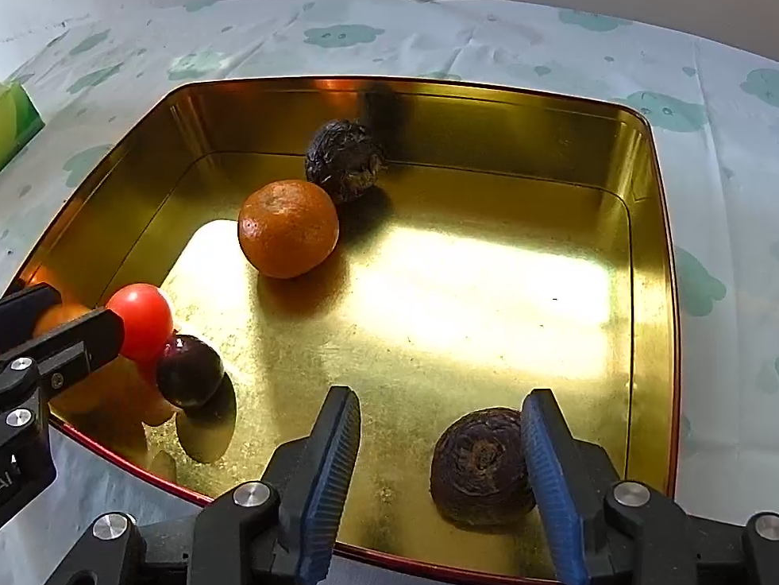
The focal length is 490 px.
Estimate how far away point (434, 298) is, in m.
0.190
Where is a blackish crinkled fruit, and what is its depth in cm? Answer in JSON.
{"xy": [343, 158], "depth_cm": 19.8}
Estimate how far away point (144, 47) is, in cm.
39.8
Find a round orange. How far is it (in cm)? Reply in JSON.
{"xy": [290, 226], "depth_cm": 18.0}
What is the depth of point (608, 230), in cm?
20.7
